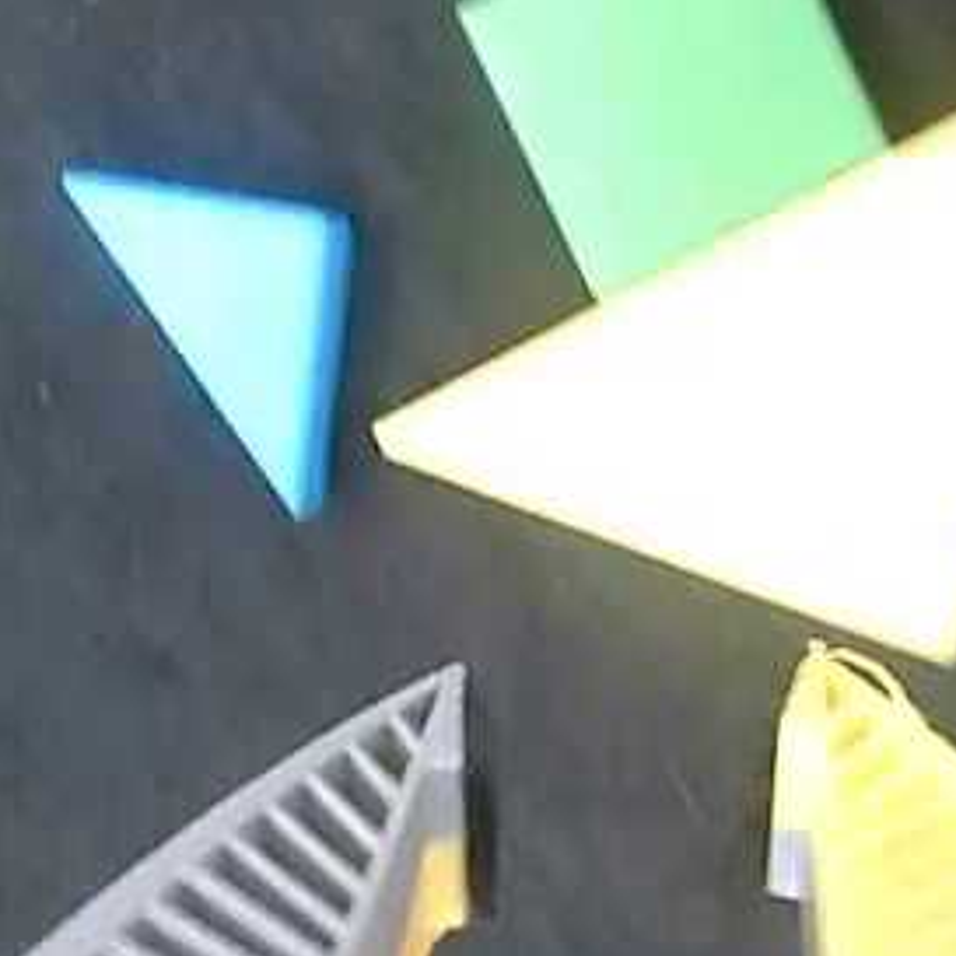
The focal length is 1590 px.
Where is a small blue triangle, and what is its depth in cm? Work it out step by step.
Location: (236, 299)
Opposite edges: (179, 352), (347, 232)
Apparent span = sqrt((347 - 179)^2 + (352 - 232)^2) = 206 px
Real span: about 2.4 cm
Depth = focal length * real span / apparent span = 1590 * 2.4 / 206 = 18.5 cm
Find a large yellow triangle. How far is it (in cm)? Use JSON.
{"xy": [831, 390], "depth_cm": 16.7}
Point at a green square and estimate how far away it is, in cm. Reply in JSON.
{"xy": [674, 71], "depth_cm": 16.5}
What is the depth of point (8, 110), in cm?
19.3
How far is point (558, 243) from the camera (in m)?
0.18
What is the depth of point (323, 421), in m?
0.19
